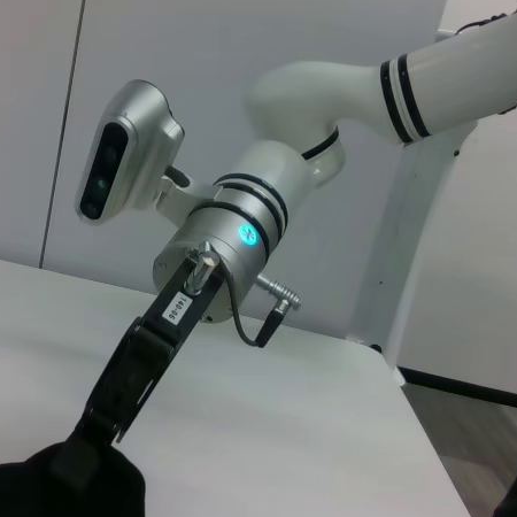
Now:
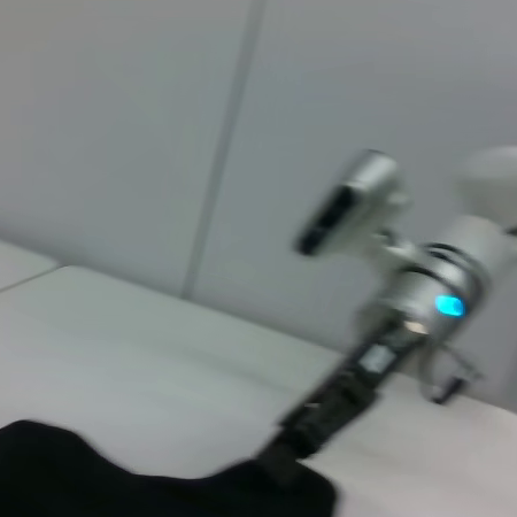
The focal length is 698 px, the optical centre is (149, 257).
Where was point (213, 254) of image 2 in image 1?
[64, 217]
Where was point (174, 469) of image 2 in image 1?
[24, 452]
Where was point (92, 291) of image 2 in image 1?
out of view
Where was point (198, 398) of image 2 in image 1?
[52, 371]
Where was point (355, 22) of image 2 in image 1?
out of view
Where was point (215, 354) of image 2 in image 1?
[72, 321]
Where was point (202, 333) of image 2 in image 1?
[59, 301]
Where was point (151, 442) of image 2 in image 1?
out of view
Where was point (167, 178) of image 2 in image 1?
[7, 141]
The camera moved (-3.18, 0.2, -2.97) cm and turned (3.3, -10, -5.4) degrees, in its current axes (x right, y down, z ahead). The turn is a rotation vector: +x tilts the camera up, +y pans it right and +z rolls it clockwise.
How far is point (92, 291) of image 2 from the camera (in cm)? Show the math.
Match in image 1: out of view, so can't triangulate
Depth by eye ≈ 82.9 cm
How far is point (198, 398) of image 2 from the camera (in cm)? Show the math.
Match in image 1: (52, 371)
Lens distortion: small
With the camera's turn undone = (52, 371) rotated by (-3.3, 10, 5.4) degrees = (162, 407)
Parallax in x = 162 − 198 = -36 px
Pixels from centre = 162 − 149 = 13 px
Depth = (focal length × move right − pixels from centre × move ahead) / parallax = (698 × (-3.18) − 13 × (-2.97)) / (-36) = (-2219.64 − (-38.61)) / (-36) = -2181.03 / (-36) = 60.6 cm
